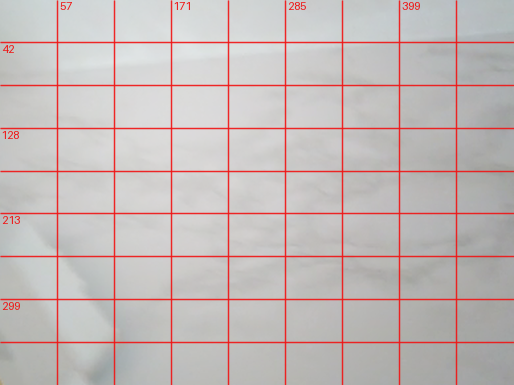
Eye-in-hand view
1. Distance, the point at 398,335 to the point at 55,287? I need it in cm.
around 21.0 centimetres
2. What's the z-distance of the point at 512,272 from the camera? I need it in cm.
around 29.9 centimetres
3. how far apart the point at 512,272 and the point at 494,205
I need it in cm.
around 5.3 centimetres
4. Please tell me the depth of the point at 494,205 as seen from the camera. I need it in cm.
around 33.5 centimetres
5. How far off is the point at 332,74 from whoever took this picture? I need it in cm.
around 45.8 centimetres
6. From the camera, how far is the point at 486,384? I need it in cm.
around 25.6 centimetres
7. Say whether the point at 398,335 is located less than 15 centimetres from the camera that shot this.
nope
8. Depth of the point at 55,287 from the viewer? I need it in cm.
around 32.8 centimetres
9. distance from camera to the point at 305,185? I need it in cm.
around 36.7 centimetres
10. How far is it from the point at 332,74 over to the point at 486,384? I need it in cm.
around 28.8 centimetres
